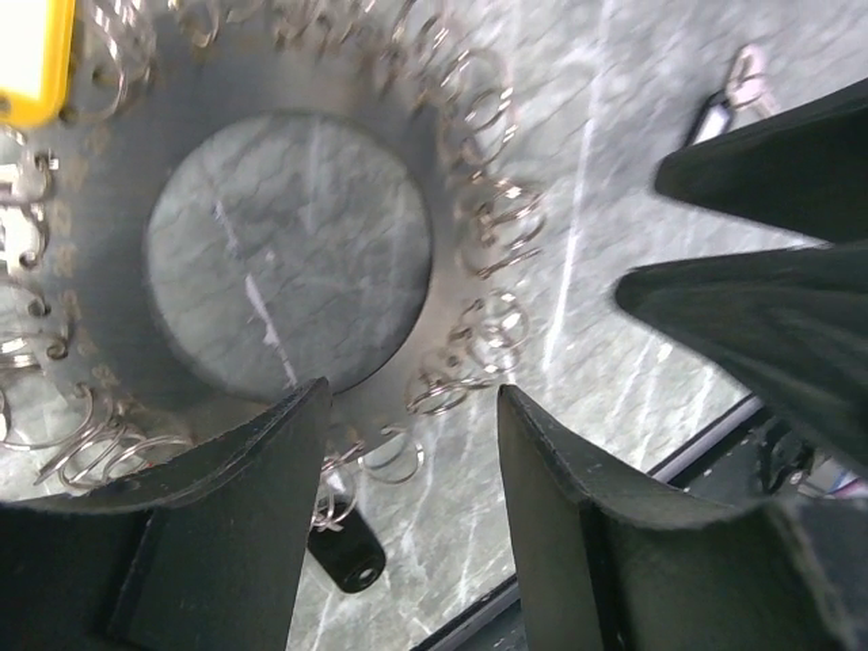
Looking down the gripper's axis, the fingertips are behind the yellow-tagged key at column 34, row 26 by 3.2 cm.
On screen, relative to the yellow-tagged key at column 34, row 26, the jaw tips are lower.
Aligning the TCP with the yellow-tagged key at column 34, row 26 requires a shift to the left.
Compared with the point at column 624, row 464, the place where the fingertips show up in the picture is higher.
